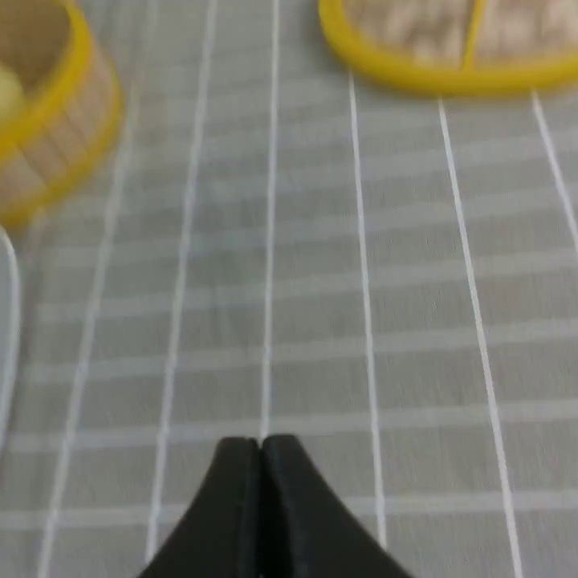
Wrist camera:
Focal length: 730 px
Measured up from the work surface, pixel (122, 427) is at 0.0 cm.
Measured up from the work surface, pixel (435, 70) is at 1.7 cm.
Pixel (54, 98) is 6.1 cm above the work surface.
